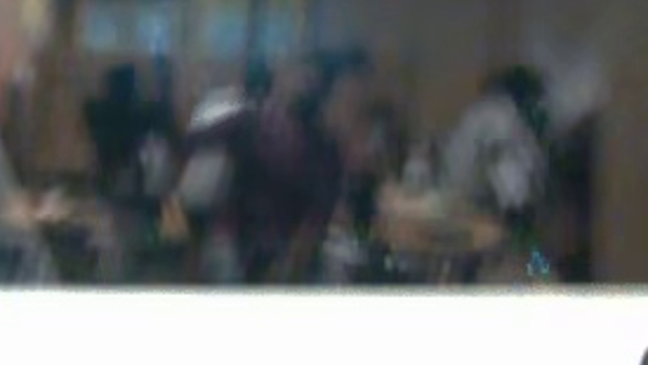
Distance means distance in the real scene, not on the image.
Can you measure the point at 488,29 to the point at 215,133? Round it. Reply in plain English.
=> I'd say 1.2 m.
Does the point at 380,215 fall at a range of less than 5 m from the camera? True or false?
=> True.
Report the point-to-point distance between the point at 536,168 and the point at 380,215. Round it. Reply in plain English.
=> Close to 0.6 m.
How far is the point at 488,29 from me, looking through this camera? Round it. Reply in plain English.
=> 3.2 m.
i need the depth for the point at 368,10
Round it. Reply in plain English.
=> I'd estimate 3.1 m.
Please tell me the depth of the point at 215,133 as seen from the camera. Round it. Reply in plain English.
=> 2.7 m, roughly.
